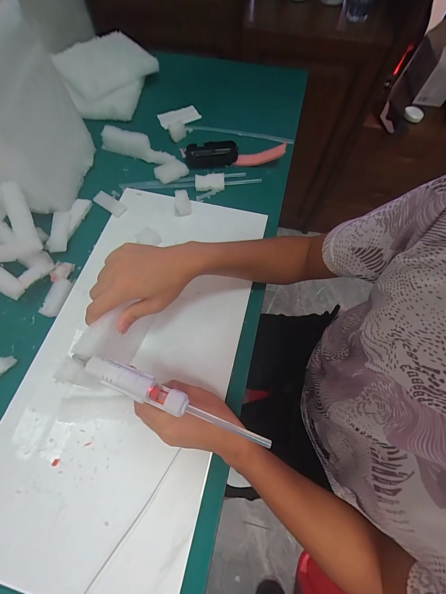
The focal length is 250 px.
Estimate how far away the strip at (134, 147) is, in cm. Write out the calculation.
Endpoints: (101, 135), (175, 157)
Physical span ≈ 16.9 cm
Apparent span = √((175 - 101)² + (157 - 135)²) = 77 px
Depth = focal length × physical span / apparent span = 250 × 16.9 / 77 = 54.9 cm
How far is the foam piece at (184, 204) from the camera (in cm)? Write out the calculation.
Endpoints: (180, 190), (184, 216)
Physical span ≈ 5.1 cm
Apparent span = √((184 - 180)² + (216 - 190)²) = 26 px
Depth = focal length × physical span / apparent span = 250 × 5.1 / 26 = 49.0 cm
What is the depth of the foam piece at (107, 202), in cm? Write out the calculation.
Endpoints: (96, 194), (123, 213)
Physical span ≈ 6.7 cm
Apparent span = √((123 - 96)² + (213 - 194)²) = 33 px
Depth = focal length × physical span / apparent span = 250 × 6.7 / 33 = 50.8 cm
